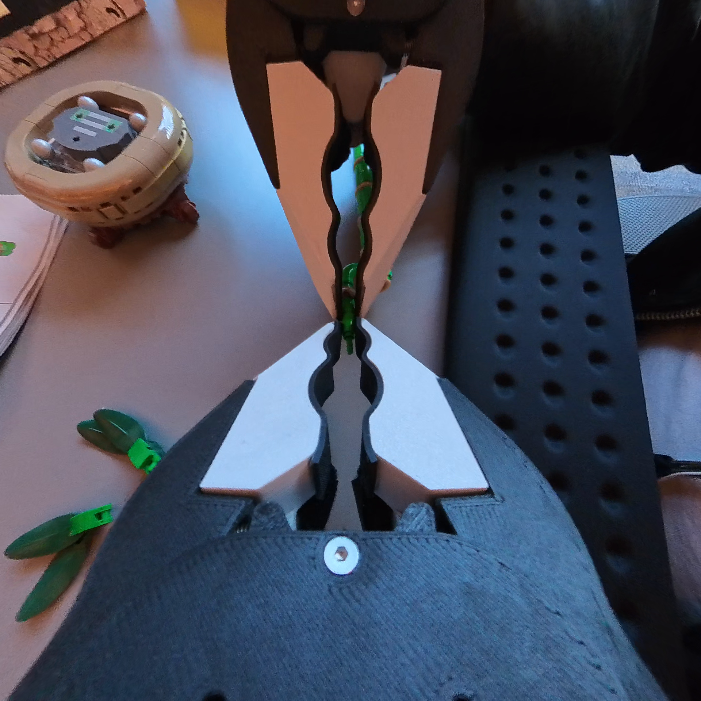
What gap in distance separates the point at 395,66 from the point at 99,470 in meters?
0.237

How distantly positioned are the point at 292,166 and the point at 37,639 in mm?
241

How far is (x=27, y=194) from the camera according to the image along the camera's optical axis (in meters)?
0.167

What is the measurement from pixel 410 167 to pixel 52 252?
25.1 cm

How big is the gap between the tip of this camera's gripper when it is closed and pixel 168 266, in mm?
141

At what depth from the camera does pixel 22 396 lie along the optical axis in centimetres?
17.4

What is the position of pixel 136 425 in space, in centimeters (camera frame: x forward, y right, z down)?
(16.1, -11.7, 4.1)

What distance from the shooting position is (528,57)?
17.6 centimetres

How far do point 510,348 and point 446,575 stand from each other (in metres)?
0.133

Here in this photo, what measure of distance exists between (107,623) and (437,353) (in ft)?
0.540

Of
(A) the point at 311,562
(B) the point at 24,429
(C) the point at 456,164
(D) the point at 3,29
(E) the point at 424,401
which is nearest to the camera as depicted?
(A) the point at 311,562

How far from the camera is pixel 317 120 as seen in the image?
0.114 meters

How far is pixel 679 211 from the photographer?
0.321 meters

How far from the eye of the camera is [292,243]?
8.13 inches

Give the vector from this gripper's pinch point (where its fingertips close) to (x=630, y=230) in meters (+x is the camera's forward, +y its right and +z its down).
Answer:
(0.160, 0.299, -0.113)

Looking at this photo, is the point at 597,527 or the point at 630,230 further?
the point at 630,230

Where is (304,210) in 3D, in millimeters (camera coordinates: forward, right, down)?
(127, -20, -61)

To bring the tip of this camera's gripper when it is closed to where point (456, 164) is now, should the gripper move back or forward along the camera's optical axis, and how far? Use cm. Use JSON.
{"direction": "forward", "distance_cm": 7.4}

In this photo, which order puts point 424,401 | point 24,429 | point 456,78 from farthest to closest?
1. point 24,429
2. point 456,78
3. point 424,401

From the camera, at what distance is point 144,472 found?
15.9cm

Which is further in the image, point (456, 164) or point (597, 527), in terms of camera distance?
point (456, 164)

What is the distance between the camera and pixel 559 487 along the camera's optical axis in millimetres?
132

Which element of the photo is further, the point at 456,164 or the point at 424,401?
the point at 456,164

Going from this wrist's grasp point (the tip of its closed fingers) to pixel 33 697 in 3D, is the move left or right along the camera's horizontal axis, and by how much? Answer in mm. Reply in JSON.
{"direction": "left", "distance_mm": 42}

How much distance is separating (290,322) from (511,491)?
0.495ft

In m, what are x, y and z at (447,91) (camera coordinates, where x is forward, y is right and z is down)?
(0.110, 0.036, -0.097)

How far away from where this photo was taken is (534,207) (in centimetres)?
18.5
